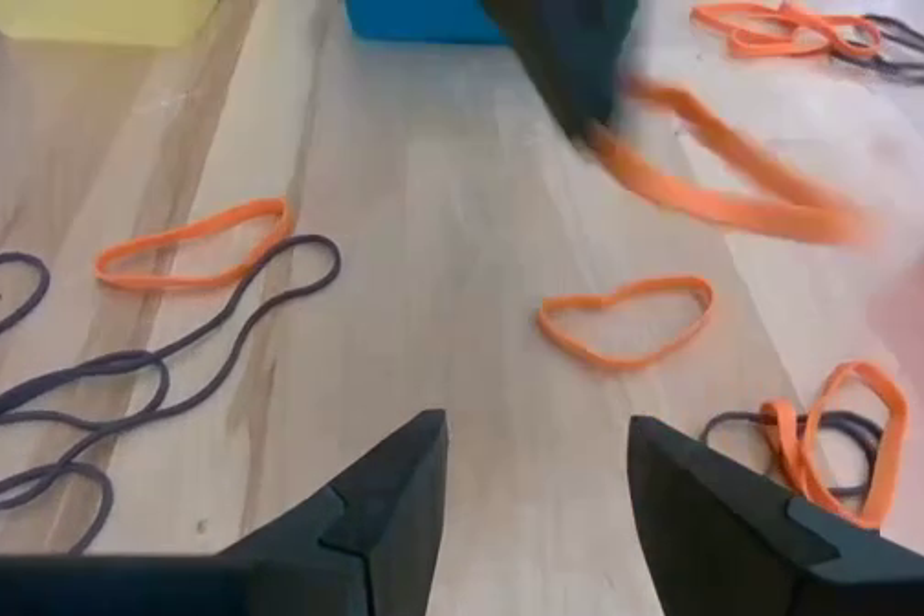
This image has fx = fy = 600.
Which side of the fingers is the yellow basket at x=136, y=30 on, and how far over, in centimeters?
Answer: left by 20.5
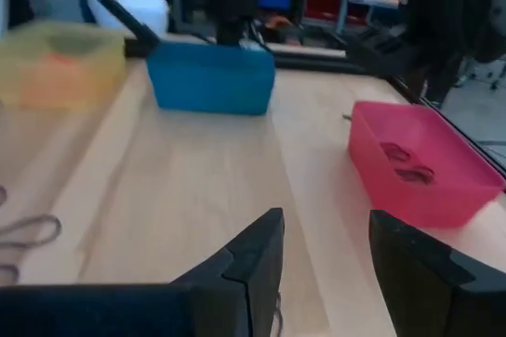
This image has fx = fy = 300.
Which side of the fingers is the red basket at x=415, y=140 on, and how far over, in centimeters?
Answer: right by 16.8
